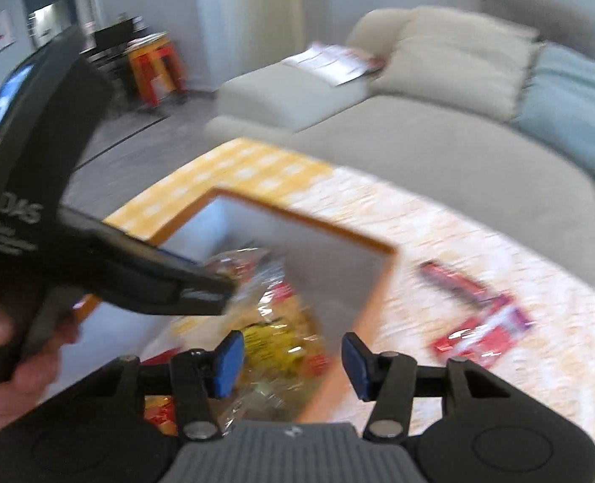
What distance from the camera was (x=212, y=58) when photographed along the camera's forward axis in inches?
75.75

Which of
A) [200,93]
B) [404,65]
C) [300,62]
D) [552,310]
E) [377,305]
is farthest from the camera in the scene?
[200,93]

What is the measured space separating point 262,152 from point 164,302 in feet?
1.82

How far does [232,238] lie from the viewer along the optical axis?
1.253 feet

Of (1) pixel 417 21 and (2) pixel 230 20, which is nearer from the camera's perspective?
(1) pixel 417 21

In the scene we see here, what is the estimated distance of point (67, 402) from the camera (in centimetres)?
5.3

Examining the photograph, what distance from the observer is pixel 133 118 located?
7.189 ft

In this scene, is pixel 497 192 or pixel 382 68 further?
pixel 382 68

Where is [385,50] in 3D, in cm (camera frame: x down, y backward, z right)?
(-70.7, -98.2, 32.0)

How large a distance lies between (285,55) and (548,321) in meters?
2.80

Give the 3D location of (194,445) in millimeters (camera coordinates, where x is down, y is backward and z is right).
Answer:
(37, -47, -19)

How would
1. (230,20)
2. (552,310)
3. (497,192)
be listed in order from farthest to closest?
(230,20) > (497,192) > (552,310)

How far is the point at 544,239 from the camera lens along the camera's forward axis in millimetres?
406

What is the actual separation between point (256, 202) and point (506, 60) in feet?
2.88

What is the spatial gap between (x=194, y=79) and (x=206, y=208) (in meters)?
2.29

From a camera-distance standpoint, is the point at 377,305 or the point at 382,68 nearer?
the point at 377,305

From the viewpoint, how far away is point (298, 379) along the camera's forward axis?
23.2 cm

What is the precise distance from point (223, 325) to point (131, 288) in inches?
6.33

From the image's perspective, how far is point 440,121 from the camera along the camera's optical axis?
67.5 cm

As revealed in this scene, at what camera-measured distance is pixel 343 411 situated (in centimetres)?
26.2

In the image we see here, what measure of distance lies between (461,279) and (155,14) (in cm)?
282.9

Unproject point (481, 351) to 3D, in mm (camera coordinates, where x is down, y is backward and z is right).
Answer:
(113, -280, 196)

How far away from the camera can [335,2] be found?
1179 mm
